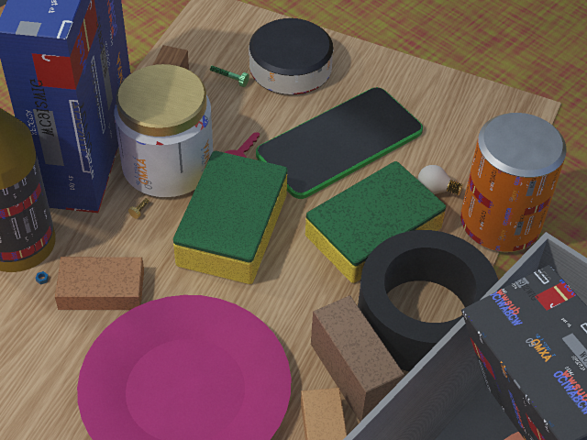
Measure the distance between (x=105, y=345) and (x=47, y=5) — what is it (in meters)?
0.28

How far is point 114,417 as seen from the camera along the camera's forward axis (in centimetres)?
83.7

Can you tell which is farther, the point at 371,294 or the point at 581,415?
the point at 371,294

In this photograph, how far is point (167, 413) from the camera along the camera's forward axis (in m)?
0.85

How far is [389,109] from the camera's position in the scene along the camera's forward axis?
3.480 ft

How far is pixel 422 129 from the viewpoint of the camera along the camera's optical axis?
104.6 cm

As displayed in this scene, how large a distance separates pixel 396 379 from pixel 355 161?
0.867ft

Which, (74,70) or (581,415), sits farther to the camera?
(74,70)

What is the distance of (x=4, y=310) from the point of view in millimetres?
909

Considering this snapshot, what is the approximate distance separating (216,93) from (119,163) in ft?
0.43

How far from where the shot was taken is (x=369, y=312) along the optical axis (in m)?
0.86

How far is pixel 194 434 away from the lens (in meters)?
0.84

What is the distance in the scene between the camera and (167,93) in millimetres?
943

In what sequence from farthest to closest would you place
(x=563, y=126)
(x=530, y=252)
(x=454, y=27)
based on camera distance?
(x=454, y=27)
(x=563, y=126)
(x=530, y=252)

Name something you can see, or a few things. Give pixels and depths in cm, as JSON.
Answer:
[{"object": "box", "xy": [354, 355], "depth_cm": 83.1}, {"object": "jar", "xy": [163, 129], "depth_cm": 92.1}]

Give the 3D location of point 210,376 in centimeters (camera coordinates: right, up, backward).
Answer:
(-6.7, -12.7, -86.9)

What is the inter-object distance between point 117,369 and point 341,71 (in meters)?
0.41

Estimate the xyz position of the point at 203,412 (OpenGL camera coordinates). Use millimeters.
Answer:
(-72, -152, -849)
